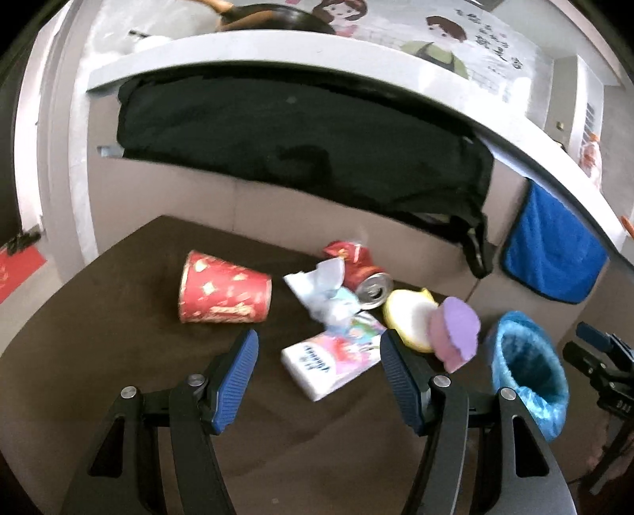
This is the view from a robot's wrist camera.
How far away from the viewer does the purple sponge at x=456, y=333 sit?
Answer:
About 0.241 meters.
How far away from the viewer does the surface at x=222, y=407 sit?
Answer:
About 0.066 meters.
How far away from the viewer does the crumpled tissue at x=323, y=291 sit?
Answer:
About 0.276 meters.
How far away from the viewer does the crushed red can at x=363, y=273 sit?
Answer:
About 0.286 meters.
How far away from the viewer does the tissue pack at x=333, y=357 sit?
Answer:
About 0.207 meters.
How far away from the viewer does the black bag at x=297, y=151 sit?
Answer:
About 0.300 meters.
